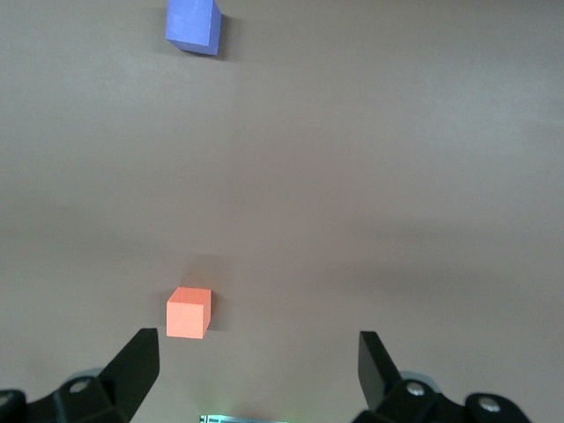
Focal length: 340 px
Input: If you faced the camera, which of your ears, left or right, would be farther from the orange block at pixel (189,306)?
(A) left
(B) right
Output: (A) left
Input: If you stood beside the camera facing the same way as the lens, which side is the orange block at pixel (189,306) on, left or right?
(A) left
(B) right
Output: (A) left
